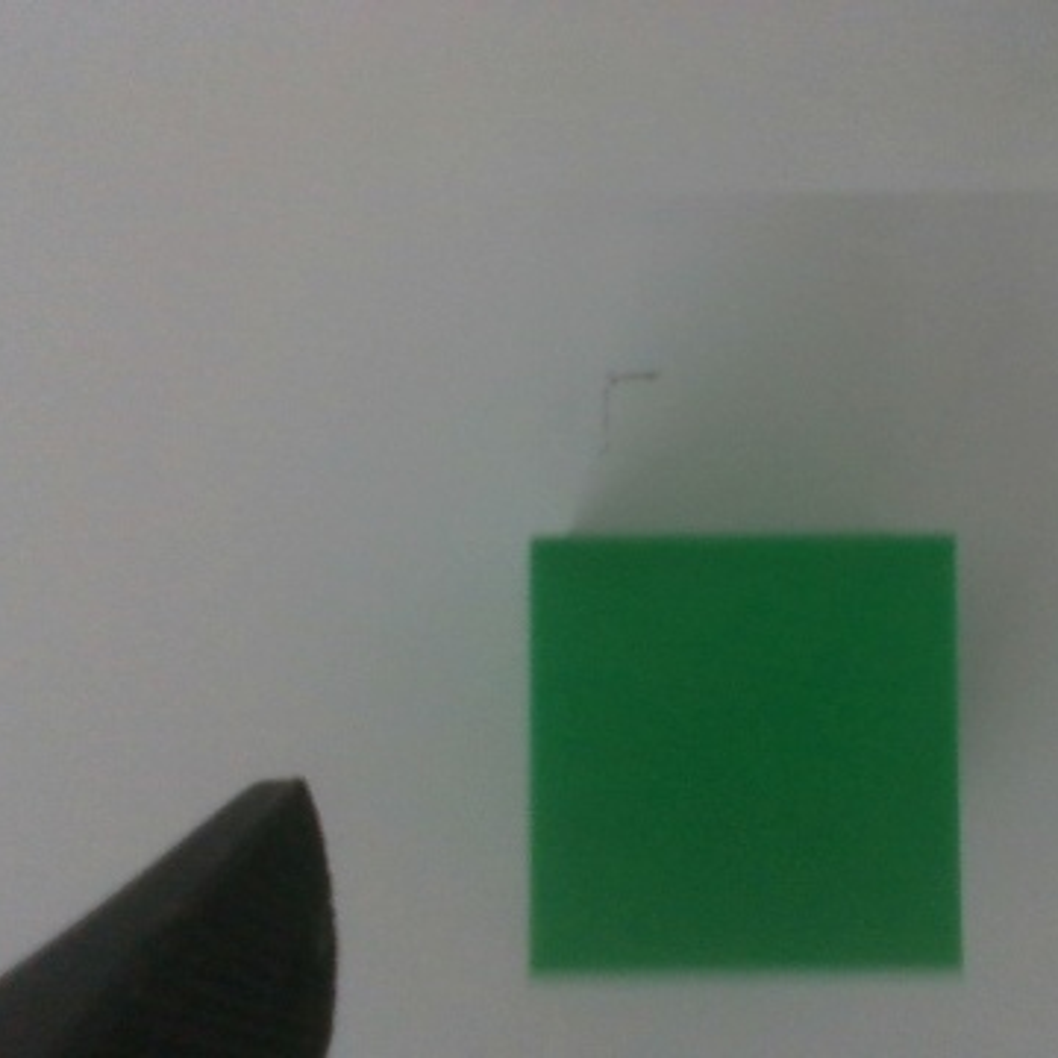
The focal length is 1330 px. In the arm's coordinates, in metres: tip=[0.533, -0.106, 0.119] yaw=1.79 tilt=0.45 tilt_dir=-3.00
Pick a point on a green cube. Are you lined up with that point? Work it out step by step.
Green cube: pixel (742, 656)
Spot straight below the gripper: (740, 812)
Offset right in the image ≈ 0.002 m
Offset up in the image ≈ 0.017 m
Image right, in the arm's axes = (cos(yaw), sin(yaw)) = (cos(1.79), sin(1.79)) = (-0.217, 0.976)
Image up, in the arm's axes = (-sin(yaw), cos(yaw)) = (-0.976, -0.217)
Move = offset right × image right + offset up × image up = 0.002 × (-0.217, 0.976) + 0.017 × (-0.976, -0.217) = (-0.017, -0.002) m
Goal = tip + move = (0.533, -0.106) + (-0.017, -0.002) = (0.516, -0.108) m
Length of the move = √((-0.017)² + (-0.002)²) = 0.017 m
Lined up (within 0.02 m)? 0.017 < 0.02, so yes
